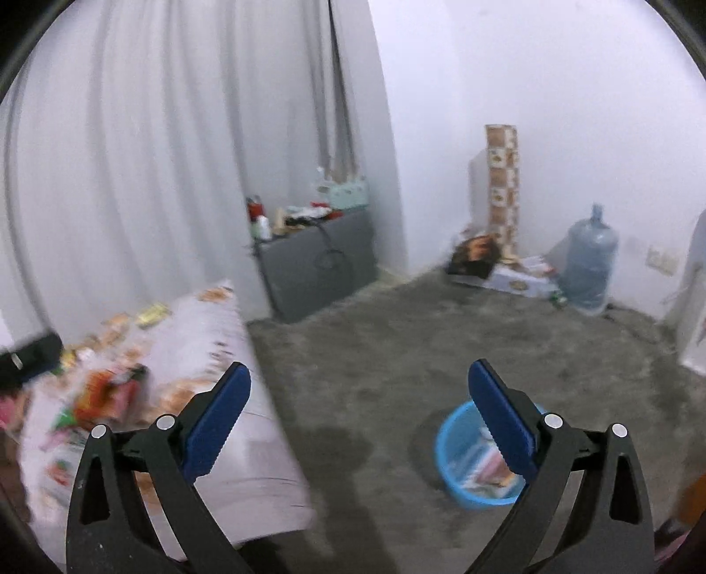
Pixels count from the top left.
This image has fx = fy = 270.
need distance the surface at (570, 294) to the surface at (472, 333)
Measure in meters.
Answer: 0.560
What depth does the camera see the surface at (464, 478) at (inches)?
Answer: 18.2
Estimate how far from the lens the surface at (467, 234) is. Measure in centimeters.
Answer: 150.7
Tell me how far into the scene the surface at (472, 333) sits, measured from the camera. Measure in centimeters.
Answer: 99.4
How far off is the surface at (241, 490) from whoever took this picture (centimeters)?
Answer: 17.6
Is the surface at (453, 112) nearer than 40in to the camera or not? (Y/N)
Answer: N
